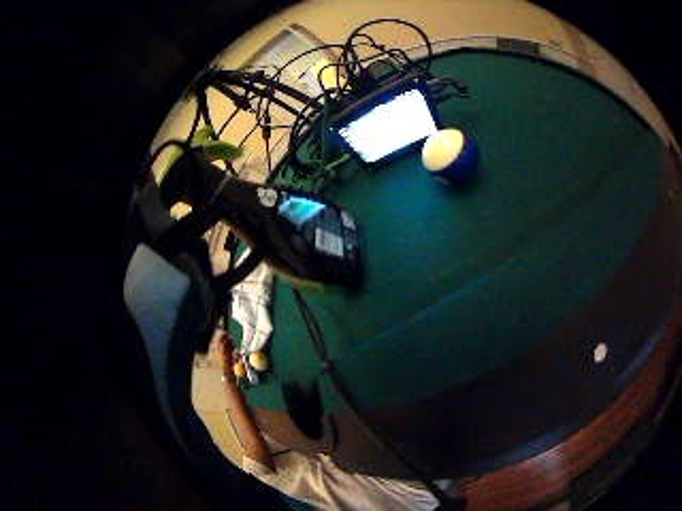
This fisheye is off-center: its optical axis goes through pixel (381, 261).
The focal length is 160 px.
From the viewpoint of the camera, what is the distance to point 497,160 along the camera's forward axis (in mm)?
132

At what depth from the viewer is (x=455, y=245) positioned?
0.141m

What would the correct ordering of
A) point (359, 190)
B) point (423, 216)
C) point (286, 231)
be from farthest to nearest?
1. point (359, 190)
2. point (423, 216)
3. point (286, 231)

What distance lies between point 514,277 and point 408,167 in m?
0.191

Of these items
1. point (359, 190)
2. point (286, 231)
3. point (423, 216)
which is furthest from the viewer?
point (359, 190)

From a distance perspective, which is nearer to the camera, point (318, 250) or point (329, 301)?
point (318, 250)

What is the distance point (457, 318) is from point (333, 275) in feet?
0.368

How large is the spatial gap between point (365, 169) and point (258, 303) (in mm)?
346

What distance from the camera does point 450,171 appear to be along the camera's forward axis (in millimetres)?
128

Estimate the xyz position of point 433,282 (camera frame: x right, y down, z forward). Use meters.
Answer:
(0.048, 0.019, 0.143)

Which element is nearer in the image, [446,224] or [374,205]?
[446,224]

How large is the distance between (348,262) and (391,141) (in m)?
0.179

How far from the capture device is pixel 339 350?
0.588 feet

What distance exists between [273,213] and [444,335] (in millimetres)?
152

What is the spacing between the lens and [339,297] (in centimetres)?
20.2

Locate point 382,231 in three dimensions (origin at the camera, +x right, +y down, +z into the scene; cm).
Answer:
(0.1, -3.6, 19.2)

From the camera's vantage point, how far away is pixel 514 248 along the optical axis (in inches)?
4.37

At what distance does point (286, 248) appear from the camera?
12.0cm

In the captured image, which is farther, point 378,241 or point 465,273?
point 378,241

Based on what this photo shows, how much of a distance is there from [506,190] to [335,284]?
0.640 feet

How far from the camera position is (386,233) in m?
0.188

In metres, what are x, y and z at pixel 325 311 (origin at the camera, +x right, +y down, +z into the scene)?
(-0.078, 0.070, 0.211)

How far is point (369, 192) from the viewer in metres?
0.226
